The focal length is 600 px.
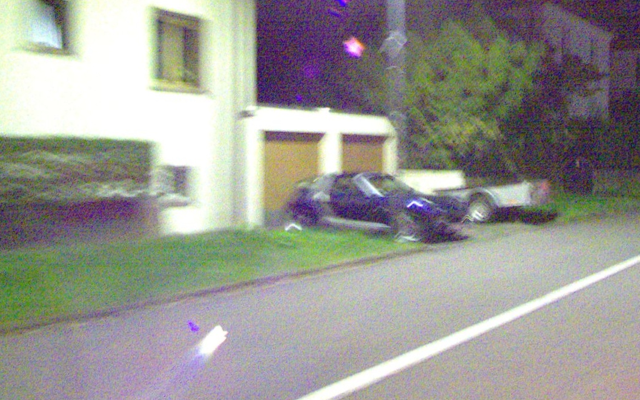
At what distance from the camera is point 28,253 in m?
7.10

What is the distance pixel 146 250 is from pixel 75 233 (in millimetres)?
1255

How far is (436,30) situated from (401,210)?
801 cm

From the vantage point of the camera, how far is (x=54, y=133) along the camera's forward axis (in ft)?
29.6

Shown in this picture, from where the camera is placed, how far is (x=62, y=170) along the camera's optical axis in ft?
25.6

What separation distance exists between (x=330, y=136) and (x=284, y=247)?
7.18 m

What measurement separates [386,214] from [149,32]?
5425 mm

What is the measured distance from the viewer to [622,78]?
120 ft

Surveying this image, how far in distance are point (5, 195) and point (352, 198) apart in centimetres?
576

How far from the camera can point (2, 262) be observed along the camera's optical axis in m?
6.70

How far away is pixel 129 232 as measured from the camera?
829 cm

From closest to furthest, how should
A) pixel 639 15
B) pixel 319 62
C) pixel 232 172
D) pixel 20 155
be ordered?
pixel 20 155, pixel 232 172, pixel 319 62, pixel 639 15

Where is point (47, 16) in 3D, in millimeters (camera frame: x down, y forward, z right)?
(-2862, 9250, -4424)

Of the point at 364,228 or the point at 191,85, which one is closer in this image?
the point at 364,228

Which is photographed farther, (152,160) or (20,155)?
(152,160)

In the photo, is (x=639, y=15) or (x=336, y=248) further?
(x=639, y=15)

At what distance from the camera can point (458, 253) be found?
895cm

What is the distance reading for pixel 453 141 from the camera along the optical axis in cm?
1527

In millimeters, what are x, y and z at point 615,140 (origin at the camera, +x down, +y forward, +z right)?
(-2285, 24274, 11342)

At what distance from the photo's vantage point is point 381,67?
16.2 metres

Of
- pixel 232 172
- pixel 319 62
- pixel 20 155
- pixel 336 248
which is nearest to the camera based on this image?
pixel 20 155

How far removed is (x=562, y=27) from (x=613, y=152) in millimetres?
5469

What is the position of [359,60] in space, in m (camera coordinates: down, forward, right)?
(-3.74, 16.60, 1.07)
